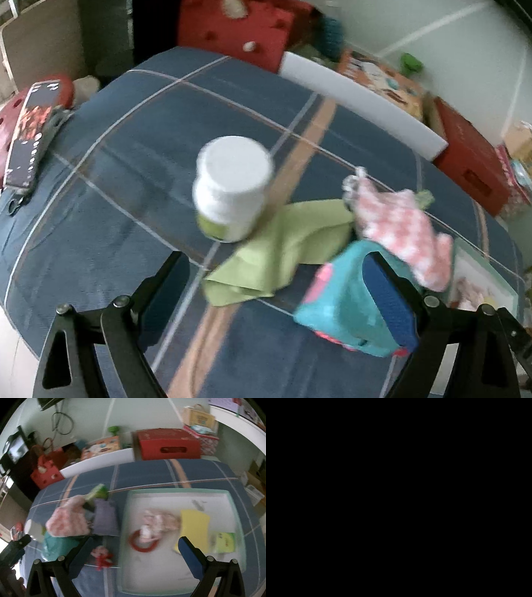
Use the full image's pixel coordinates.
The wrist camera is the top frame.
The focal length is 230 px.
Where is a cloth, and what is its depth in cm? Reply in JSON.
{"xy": [280, 250], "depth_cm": 21.8}
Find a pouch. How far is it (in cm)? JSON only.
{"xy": [343, 311], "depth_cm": 13.4}
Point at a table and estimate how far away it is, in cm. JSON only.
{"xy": [135, 144], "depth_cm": 24.7}
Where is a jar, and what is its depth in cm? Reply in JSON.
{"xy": [233, 188], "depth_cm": 14.6}
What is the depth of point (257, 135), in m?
0.304
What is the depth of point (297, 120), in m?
0.344
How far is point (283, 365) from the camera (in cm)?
17.0
